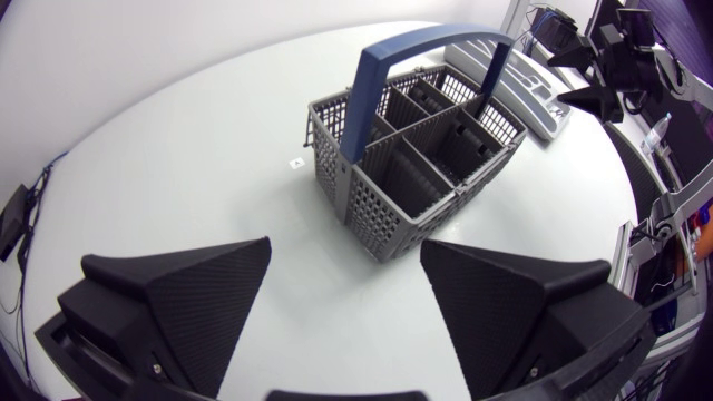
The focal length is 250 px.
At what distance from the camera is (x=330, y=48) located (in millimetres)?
536

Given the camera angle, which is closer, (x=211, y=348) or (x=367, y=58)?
(x=211, y=348)

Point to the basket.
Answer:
[423, 167]

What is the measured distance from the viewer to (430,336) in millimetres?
222

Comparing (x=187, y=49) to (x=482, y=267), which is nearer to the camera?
(x=482, y=267)

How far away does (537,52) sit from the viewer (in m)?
0.947

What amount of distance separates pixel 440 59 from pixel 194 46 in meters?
0.594

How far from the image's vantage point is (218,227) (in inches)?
10.85

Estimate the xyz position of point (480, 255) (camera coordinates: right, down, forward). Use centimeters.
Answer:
(4.2, 2.3, 6.8)

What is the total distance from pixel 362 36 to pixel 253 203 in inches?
20.98

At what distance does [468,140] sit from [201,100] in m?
0.457

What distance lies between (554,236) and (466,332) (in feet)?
1.226

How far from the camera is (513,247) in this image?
0.284 metres

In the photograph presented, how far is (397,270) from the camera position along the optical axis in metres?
0.265

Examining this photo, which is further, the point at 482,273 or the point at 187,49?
the point at 187,49

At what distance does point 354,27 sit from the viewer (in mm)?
630

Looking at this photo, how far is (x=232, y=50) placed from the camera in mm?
502

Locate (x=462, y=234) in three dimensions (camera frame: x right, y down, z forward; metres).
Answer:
(0.149, 0.067, 0.294)
